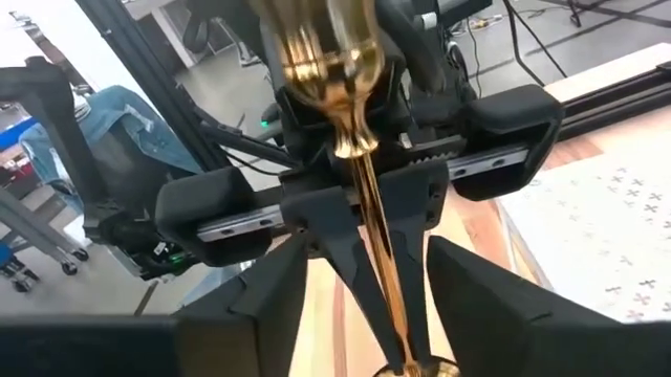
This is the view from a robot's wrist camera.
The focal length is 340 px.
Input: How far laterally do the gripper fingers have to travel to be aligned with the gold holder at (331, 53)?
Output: Approximately 0.012 m left.
